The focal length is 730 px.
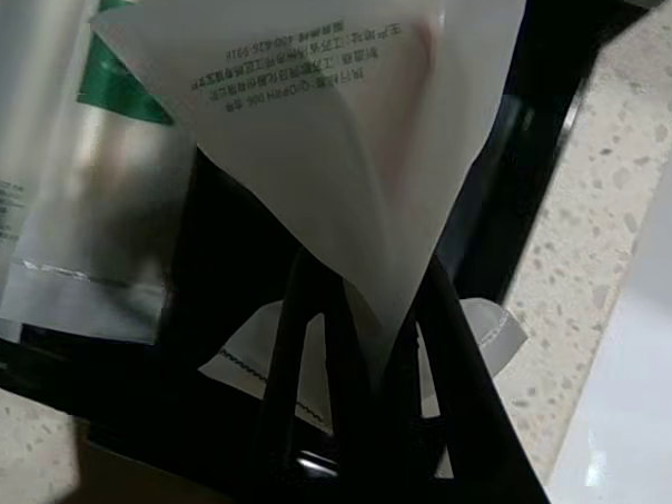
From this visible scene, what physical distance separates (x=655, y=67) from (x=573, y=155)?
37 mm

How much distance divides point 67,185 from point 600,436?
9.92 inches

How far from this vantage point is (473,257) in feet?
0.660

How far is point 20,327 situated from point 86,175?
45 millimetres

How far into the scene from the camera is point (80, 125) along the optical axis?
197mm

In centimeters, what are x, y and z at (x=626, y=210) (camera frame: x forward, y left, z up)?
(22.5, -8.8, 1.2)

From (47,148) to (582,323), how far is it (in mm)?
164

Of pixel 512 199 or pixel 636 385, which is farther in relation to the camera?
pixel 636 385

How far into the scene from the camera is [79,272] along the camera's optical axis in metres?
0.193

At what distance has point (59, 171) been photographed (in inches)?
7.71

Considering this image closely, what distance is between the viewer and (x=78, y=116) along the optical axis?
197mm

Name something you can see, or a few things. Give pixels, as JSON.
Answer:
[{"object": "flat packet", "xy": [326, 94]}]

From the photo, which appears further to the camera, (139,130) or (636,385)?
(636,385)

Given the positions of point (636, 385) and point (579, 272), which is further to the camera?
point (636, 385)

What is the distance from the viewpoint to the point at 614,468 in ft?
1.066

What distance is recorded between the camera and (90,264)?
0.639 feet

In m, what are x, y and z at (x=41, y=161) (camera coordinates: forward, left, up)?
(0.194, 0.080, 0.024)

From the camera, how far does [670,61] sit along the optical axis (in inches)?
8.95
